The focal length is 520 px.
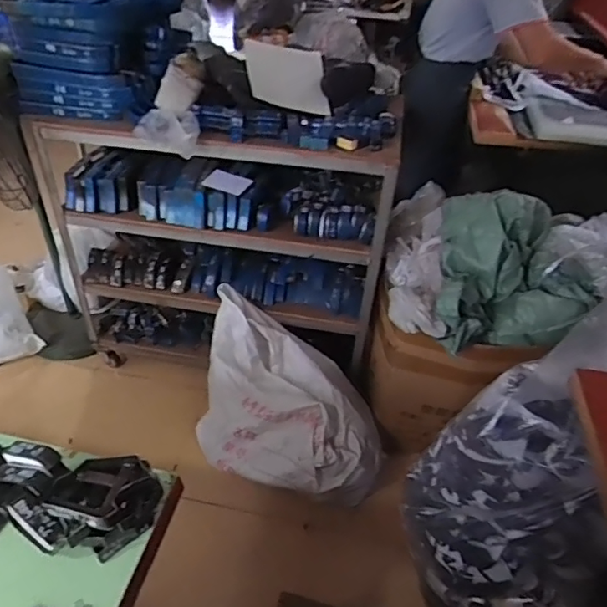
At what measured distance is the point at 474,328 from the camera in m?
1.432

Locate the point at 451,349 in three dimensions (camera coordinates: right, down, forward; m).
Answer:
(0.406, 0.130, 1.440)

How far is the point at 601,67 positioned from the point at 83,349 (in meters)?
2.081

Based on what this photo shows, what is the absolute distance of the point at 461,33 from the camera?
1.594 metres

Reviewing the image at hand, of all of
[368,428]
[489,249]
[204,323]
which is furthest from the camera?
[204,323]

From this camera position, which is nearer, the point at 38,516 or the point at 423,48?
the point at 38,516

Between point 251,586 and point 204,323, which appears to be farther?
point 204,323

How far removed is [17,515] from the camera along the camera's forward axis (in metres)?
0.753

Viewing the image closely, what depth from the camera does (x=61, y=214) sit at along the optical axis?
1.688 m

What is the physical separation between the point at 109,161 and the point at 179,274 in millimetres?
437

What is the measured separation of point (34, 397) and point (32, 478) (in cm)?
133.3

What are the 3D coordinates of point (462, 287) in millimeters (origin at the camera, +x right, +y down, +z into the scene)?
(421, -38, 1411)

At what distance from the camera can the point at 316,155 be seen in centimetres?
146.8

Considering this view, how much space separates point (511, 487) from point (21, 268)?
241.0 centimetres

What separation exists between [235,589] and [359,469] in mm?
510

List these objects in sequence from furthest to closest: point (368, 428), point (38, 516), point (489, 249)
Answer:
point (368, 428) > point (489, 249) > point (38, 516)

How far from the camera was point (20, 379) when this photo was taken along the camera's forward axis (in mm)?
1982

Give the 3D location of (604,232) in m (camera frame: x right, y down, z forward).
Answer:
(0.800, -0.182, 1.452)

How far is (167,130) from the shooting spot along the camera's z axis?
1466 millimetres

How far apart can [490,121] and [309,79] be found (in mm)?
550

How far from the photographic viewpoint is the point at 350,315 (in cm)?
183.2

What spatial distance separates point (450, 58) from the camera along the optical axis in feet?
5.387

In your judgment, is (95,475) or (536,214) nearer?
(95,475)
